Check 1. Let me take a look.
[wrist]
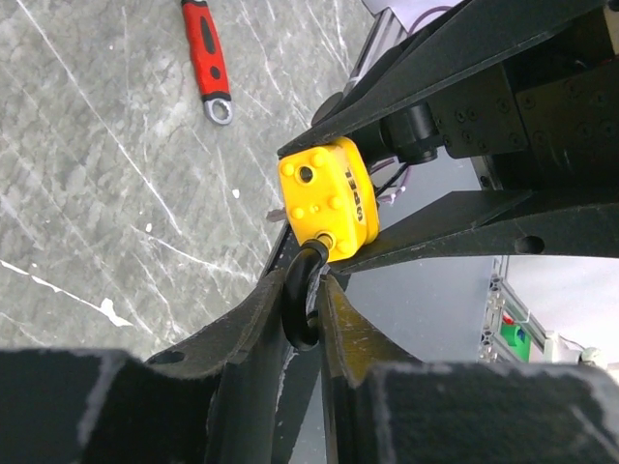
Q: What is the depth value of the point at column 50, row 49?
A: 35.7 centimetres.
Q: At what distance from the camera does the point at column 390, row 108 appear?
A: 14.7 centimetres.
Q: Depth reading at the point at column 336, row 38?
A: 61.9 centimetres.
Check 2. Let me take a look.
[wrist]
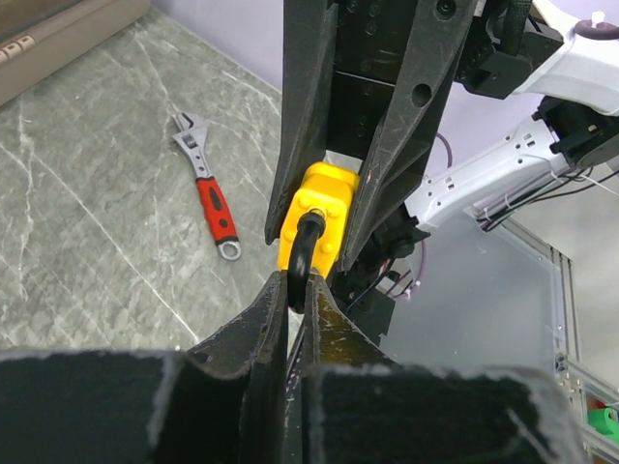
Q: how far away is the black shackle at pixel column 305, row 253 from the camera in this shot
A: 14.9 centimetres.
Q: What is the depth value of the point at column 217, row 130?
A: 69.0 centimetres.
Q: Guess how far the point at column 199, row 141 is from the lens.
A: 64.6 centimetres.
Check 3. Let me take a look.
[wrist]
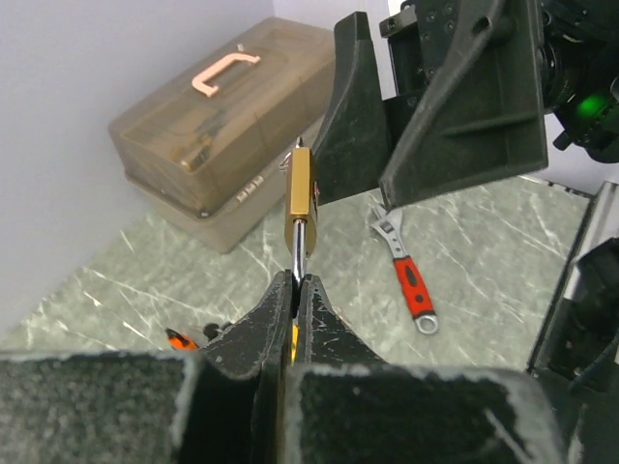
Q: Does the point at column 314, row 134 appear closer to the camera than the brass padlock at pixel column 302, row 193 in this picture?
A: No.
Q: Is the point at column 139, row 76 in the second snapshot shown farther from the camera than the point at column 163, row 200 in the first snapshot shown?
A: Yes.
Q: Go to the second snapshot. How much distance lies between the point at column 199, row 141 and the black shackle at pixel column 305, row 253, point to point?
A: 54.5 centimetres.
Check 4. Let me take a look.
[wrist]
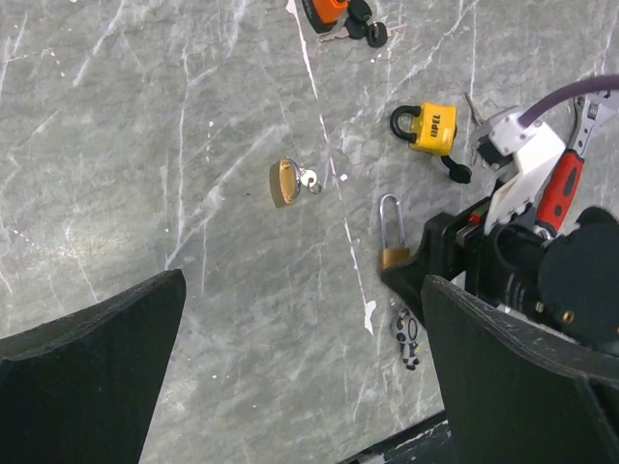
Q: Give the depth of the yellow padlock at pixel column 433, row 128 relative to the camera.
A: 40.0 centimetres.
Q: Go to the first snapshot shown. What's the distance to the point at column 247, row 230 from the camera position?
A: 46.9 centimetres.
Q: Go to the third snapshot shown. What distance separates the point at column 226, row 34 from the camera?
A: 80.6 centimetres.
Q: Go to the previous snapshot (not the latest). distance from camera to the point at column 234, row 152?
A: 62.8 centimetres.
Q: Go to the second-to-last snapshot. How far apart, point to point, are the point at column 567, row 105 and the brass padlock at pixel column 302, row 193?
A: 20.6 centimetres.
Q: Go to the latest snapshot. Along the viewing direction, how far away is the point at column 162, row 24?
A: 33.9 centimetres.
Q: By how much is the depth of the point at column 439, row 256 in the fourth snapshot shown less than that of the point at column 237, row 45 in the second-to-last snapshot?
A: 46.0 centimetres.
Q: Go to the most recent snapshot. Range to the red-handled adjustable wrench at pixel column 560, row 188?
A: 47.6 centimetres.
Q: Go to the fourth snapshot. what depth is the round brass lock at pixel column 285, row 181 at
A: 34.4 centimetres.
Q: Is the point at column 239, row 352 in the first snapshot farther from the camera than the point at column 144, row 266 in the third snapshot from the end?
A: No.
